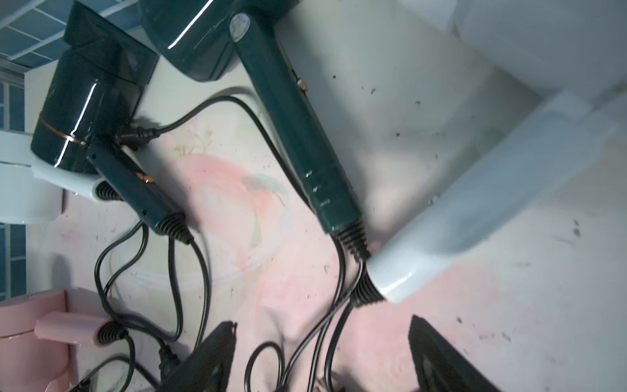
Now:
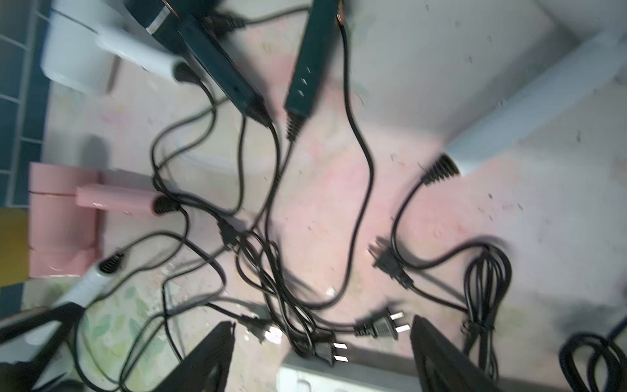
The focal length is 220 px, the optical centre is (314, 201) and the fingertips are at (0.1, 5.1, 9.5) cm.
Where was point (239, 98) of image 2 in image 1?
[152, 219]
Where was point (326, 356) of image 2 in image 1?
out of view
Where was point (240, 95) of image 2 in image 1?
[151, 217]
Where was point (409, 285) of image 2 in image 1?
out of view
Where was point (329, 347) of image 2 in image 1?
out of view
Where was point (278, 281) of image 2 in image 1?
out of view
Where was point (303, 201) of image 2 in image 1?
[238, 323]
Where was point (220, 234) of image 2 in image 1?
[159, 367]
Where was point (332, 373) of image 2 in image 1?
out of view
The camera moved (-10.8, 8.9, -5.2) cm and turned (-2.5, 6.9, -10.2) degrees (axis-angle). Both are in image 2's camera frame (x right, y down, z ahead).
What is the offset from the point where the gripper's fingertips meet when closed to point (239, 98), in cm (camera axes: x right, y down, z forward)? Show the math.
Same point in image 1: (152, 219)
Lens distortion: small
Without the rotation = (152, 219) rotated by (2.5, -6.9, 10.2) degrees = (107, 176)
Parallax in x = 107 - 239 = -132 px
Pixels from centre = 107 - 314 = -207 px
Depth = (focal length * move right - pixels from centre * move ahead) / parallax = (220 * (-10.8) - (-207) * (-5.2)) / (-132) = (-2376 - 1076.4) / (-132) = -3452.4 / (-132) = 26.2 cm
Right of the camera ~ -9.0 cm
Down from the camera ~ -11.5 cm
From the fingertips = (right, down, depth) - fingertips = (-9.0, -11.5, 26.2) - (0.1, 5.1, 9.5) = (-9.1, -16.6, 16.7) cm
Is that point where the fingertips would close? no
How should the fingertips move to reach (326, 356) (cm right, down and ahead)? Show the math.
Same point in image 1: out of view, so can't triangulate
Estimated depth ~ 24.5 cm
Right of the camera ~ 1.2 cm
Down from the camera ~ 16.1 cm
From the fingertips = (right, down, depth) - fingertips = (1.2, 16.1, 24.5) - (0.1, 5.1, 9.5) = (1.1, 11.0, 15.0) cm
Is that point where the fingertips would close? no
